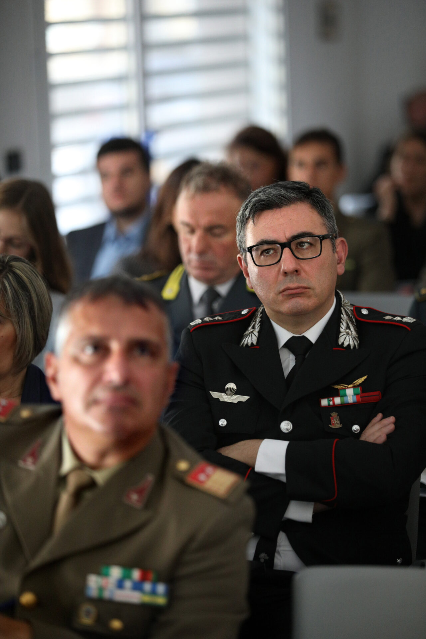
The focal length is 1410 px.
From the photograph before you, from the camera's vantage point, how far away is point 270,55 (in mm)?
13547

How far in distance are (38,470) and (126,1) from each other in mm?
8501

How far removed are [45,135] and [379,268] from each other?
2639mm

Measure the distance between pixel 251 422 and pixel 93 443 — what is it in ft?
4.33

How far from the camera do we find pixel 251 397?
375 centimetres

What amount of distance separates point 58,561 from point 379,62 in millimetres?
14026

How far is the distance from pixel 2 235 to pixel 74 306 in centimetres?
292

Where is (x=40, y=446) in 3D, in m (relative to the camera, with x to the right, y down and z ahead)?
(-0.33, 0.24, 2.71)

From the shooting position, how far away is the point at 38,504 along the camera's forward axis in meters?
2.49

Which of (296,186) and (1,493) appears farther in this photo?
(296,186)

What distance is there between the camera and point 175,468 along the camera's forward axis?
249cm

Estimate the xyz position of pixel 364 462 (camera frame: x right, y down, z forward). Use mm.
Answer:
(364, 344, 3379)

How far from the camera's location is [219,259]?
546 cm

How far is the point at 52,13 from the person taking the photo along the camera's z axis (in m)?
9.36

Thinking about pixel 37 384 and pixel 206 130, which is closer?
pixel 37 384

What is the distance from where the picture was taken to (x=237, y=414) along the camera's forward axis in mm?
3750

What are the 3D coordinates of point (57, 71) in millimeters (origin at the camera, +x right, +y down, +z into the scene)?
(-1062, -1694, 9609)

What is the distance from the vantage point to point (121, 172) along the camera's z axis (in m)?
8.80

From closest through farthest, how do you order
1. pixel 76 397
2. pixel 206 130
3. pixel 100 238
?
pixel 76 397 → pixel 100 238 → pixel 206 130

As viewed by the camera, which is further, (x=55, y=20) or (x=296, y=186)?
(x=55, y=20)

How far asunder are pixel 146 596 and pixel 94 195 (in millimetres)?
8426

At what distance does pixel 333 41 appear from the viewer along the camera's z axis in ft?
48.4

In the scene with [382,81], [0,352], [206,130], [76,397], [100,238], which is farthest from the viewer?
[382,81]
